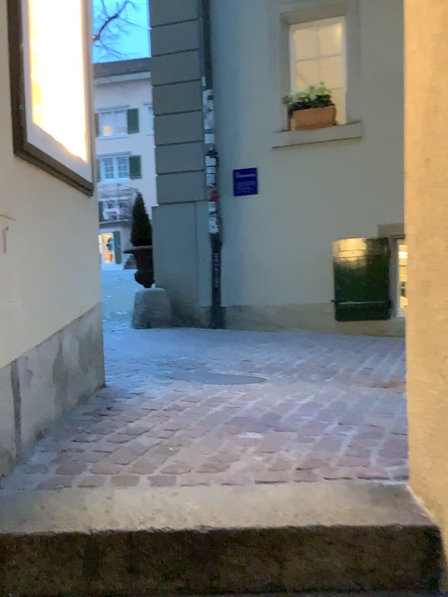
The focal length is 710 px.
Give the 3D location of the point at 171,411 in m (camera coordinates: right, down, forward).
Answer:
(-0.23, 0.49, 3.05)

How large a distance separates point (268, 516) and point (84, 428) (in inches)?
45.3

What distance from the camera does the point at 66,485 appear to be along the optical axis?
2.13 meters

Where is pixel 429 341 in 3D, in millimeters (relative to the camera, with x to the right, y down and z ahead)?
(499, 105, 1742)

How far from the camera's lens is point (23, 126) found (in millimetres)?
2570

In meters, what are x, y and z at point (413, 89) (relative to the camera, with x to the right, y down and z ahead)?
(0.47, -0.52, 1.84)

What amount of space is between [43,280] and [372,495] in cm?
155

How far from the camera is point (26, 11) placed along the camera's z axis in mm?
2660

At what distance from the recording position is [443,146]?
161 centimetres

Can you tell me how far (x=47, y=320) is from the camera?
2.84m

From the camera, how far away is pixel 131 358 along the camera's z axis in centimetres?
464

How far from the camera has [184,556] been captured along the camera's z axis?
1.78 metres

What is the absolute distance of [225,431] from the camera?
270 cm

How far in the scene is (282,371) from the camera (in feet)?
14.2

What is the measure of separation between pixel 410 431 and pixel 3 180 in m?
1.51

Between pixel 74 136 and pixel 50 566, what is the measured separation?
7.37ft
